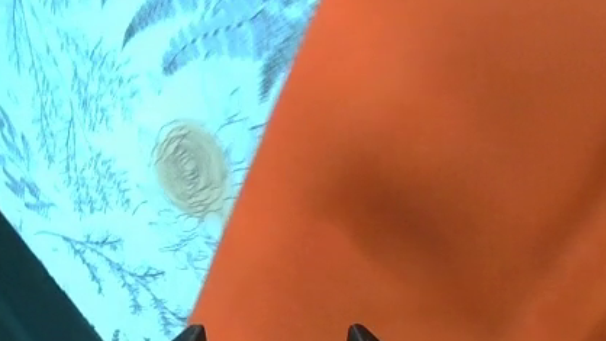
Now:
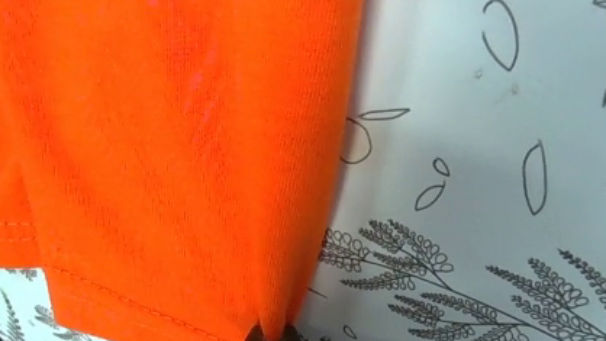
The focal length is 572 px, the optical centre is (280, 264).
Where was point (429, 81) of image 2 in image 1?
out of view
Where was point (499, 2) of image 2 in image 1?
out of view
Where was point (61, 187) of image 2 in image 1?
out of view
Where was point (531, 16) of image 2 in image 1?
out of view
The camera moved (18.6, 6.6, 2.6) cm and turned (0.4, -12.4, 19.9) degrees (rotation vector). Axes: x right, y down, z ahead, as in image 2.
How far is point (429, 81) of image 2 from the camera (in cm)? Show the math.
Same point in image 1: out of view, so can't triangulate
Depth by eye ≈ 9.8 cm
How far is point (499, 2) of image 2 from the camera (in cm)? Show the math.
Same point in image 1: out of view, so can't triangulate
Depth by eye ≈ 8.6 cm
